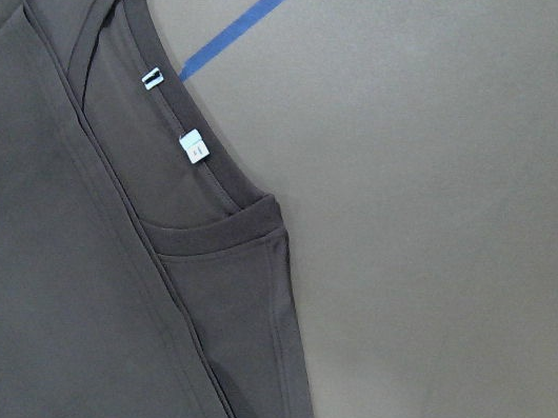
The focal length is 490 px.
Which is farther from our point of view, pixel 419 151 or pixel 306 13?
pixel 306 13

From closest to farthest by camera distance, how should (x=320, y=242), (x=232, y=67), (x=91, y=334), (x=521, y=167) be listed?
(x=521, y=167) → (x=320, y=242) → (x=232, y=67) → (x=91, y=334)

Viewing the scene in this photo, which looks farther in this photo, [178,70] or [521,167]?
[178,70]

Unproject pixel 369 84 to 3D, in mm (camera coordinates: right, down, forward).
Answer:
(48, -66, 262)

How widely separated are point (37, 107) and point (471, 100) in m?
0.28

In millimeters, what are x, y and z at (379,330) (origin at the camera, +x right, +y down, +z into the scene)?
(52, 63, 254)

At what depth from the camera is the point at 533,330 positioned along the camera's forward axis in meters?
0.23

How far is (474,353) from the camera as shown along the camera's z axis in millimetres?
239

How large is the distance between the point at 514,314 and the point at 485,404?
0.05 m

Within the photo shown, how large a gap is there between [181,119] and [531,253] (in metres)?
0.20

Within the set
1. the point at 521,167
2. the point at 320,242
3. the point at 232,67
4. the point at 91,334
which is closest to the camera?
the point at 521,167

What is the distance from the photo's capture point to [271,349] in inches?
10.71

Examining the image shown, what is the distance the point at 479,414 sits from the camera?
236mm

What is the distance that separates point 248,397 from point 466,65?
0.21 metres

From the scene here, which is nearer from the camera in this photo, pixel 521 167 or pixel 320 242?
pixel 521 167

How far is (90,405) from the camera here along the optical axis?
0.31 meters

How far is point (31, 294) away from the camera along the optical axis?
330 millimetres

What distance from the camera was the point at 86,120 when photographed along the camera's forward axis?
1.059 feet

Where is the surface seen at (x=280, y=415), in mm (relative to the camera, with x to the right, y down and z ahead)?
(1, 115, 268)

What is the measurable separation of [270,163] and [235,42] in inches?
3.00

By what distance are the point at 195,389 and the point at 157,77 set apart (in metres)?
0.19

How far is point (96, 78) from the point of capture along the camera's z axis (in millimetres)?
321

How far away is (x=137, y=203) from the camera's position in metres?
0.31
